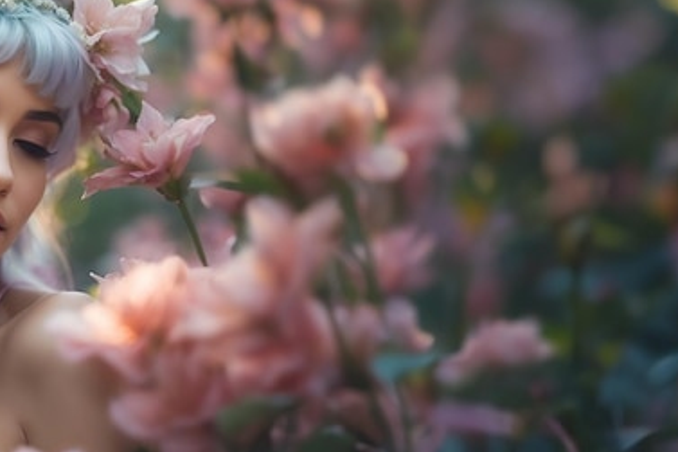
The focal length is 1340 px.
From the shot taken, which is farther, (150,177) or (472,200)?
(472,200)

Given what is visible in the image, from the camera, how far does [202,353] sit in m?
0.75

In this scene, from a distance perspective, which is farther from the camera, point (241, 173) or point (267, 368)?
point (241, 173)

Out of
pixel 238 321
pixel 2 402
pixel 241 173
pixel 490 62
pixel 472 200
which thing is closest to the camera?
pixel 238 321

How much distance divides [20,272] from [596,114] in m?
0.76

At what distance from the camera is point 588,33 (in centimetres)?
172

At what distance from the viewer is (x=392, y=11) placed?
147 cm

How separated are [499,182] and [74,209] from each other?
0.62 m

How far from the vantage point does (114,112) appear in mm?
1141

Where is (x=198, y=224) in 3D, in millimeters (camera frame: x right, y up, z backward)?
(-159, 2, -1513)

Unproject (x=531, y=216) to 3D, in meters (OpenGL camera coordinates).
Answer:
(0.21, 0.01, -1.45)

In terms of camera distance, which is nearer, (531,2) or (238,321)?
(238,321)

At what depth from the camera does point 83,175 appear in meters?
1.29

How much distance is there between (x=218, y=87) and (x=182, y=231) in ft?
1.29

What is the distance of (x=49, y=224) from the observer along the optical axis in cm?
136

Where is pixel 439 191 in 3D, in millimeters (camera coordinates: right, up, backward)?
(103, 35, -1389)

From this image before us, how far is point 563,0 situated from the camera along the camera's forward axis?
69.0 inches

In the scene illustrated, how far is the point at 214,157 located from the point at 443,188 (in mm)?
255

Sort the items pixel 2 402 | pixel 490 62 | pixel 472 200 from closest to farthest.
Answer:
pixel 2 402, pixel 472 200, pixel 490 62

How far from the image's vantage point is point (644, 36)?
1695 millimetres

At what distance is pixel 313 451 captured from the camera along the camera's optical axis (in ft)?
2.45

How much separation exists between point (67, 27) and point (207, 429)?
0.45m

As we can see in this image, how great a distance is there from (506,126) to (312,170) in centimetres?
63
